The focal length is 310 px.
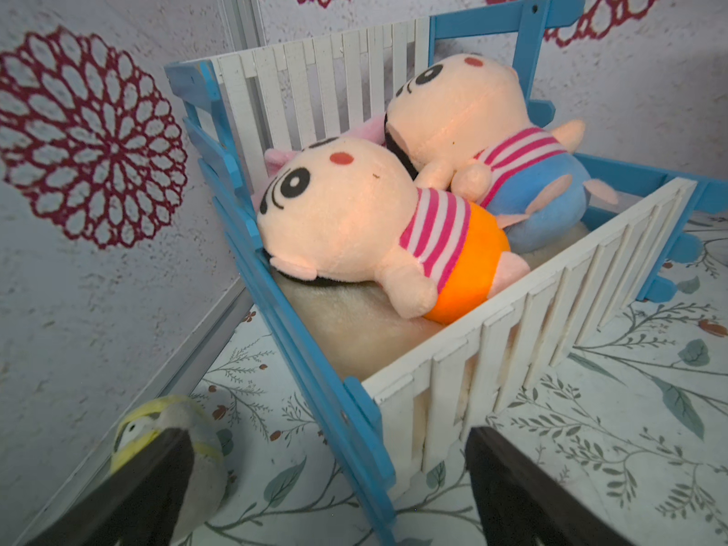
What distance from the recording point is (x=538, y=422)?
20.9 cm

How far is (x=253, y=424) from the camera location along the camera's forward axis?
21.7cm

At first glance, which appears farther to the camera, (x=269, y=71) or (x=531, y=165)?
(x=269, y=71)

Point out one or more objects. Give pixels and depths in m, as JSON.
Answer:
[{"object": "small yellow toy", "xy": [147, 419], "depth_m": 0.170}, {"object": "dolls", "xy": [370, 226], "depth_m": 0.181}]

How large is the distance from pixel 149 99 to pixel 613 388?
1.459ft

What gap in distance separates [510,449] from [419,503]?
126 millimetres

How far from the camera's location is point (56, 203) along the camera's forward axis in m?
0.213

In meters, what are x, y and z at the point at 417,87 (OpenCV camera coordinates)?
(0.041, -0.136, 0.242)

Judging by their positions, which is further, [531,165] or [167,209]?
[167,209]

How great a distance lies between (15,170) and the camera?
189 mm

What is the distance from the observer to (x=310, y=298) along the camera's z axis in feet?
0.696

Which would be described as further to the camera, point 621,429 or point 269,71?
point 269,71

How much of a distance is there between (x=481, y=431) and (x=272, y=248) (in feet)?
0.462

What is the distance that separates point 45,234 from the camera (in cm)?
20.7

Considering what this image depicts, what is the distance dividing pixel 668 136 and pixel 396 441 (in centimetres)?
46.0

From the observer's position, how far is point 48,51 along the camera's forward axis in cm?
19.9

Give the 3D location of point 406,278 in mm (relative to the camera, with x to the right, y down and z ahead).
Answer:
(23, 3, 178)

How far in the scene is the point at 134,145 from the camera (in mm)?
267
